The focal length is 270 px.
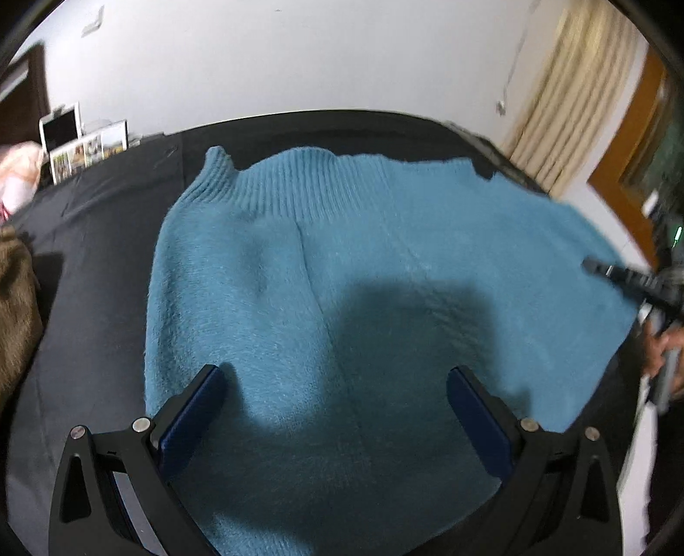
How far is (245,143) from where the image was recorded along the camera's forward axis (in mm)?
265

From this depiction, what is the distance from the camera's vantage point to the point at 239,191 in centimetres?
18.0

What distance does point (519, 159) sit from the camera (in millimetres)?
908

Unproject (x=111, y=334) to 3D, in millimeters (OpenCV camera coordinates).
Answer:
(-143, 33, 115)

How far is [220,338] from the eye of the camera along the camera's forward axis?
0.370 feet

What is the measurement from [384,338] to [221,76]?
0.871 metres

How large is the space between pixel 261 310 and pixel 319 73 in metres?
0.851

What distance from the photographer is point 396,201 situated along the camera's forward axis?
20.9 centimetres

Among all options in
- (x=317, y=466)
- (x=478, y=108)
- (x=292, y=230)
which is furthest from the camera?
(x=478, y=108)

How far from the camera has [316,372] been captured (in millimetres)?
112

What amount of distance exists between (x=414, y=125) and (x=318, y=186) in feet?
1.068

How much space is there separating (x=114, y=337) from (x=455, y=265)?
0.761 feet

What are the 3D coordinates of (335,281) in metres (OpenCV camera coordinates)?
(-0.004, 0.002, 0.148)

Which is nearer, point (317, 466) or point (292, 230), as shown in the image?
point (317, 466)

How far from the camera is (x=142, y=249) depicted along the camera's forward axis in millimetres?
156

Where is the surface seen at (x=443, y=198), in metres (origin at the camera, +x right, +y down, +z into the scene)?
(0.093, -0.073, 0.225)

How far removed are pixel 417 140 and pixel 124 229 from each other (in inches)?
15.81

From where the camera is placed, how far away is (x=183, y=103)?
23.32 inches

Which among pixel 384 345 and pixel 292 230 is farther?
pixel 292 230

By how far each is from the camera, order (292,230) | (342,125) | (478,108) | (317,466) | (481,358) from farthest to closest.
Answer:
(478,108) > (342,125) > (292,230) > (481,358) > (317,466)

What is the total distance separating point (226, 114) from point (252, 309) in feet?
2.779

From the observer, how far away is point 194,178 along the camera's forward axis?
0.700 ft

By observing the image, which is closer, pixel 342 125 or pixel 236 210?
pixel 236 210
